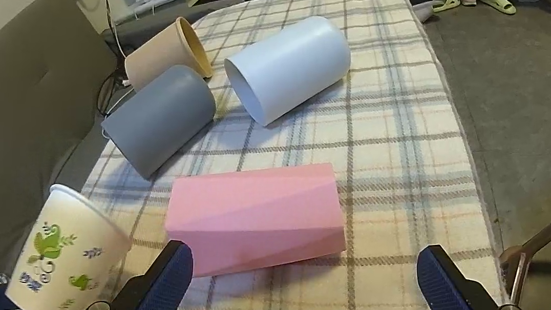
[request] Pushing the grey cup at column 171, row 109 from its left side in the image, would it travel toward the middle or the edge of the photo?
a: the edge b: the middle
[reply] b
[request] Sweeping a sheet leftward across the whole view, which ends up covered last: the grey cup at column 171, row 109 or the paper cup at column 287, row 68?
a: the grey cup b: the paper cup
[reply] a
